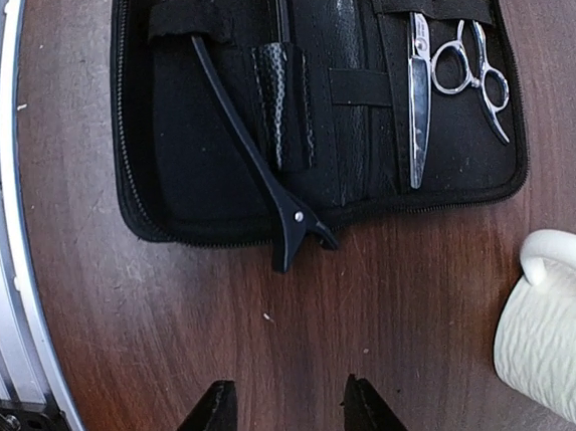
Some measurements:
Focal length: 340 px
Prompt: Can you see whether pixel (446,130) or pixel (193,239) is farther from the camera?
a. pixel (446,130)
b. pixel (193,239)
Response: a. pixel (446,130)

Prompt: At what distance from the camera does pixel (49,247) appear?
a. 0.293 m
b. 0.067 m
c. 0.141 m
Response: c. 0.141 m

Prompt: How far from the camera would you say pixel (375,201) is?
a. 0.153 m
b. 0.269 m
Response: a. 0.153 m

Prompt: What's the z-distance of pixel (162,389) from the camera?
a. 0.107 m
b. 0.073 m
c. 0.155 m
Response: c. 0.155 m

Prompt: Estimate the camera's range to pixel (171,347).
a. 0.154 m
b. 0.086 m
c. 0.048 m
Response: a. 0.154 m

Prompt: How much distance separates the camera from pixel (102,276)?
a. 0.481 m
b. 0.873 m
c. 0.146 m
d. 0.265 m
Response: c. 0.146 m

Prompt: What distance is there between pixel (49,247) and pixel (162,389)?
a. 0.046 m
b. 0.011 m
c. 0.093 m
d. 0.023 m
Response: c. 0.093 m

